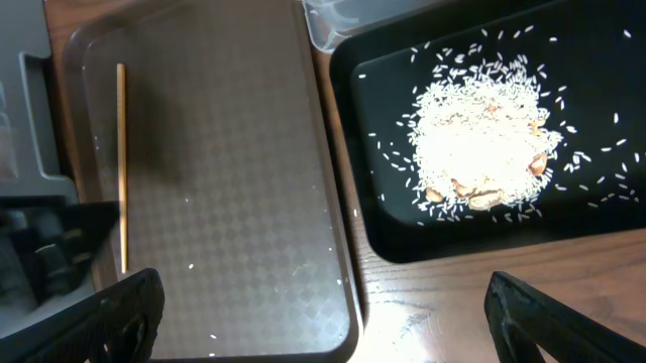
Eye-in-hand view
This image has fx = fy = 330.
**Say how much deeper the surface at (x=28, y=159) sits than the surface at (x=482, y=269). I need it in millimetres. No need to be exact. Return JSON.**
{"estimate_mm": 84}

